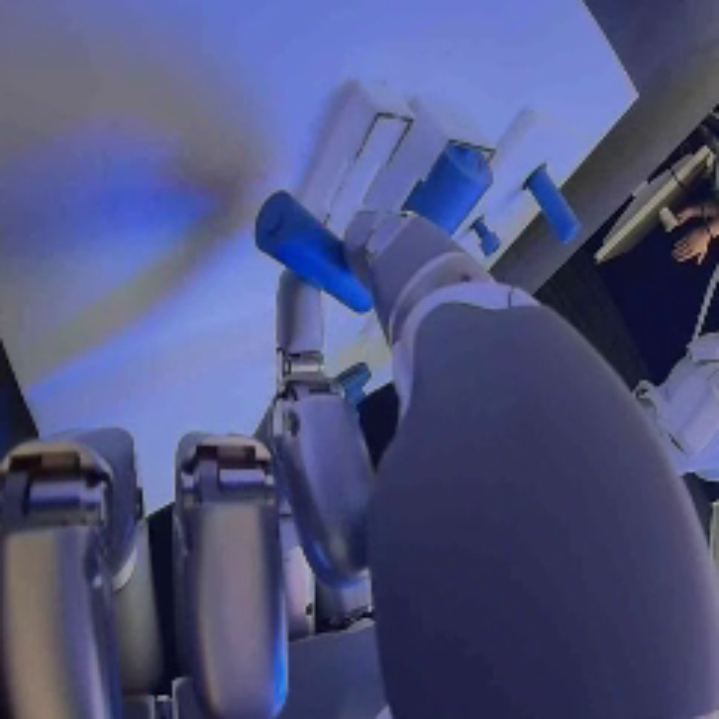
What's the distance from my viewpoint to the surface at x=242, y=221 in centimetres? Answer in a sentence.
Measured from the camera, the surface at x=242, y=221 is 13.6 cm away.
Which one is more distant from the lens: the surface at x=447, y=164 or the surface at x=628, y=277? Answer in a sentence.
Of the surface at x=447, y=164 and the surface at x=628, y=277, the one with the larger depth is the surface at x=628, y=277.
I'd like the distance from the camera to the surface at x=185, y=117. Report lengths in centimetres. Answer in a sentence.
From the lens, the surface at x=185, y=117 is about 9.3 cm away.
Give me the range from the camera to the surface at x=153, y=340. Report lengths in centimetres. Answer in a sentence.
The surface at x=153, y=340 appears at a camera distance of 15.1 cm.
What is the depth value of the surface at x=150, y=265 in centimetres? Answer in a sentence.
The surface at x=150, y=265 lies at roughly 12.2 cm from the camera.
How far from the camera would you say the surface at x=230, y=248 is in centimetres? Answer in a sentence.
The picture puts the surface at x=230, y=248 at a depth of 14.3 cm.
